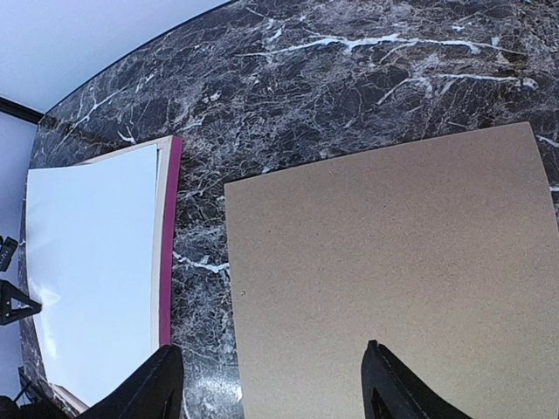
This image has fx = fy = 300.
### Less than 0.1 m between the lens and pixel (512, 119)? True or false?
False

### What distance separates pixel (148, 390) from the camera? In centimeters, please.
~6.8 cm

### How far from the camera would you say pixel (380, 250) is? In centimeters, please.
~23.2 cm

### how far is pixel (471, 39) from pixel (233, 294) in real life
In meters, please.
~0.353 m

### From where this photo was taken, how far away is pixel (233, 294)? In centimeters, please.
~28.3 cm

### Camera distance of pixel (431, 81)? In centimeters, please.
~23.5 cm

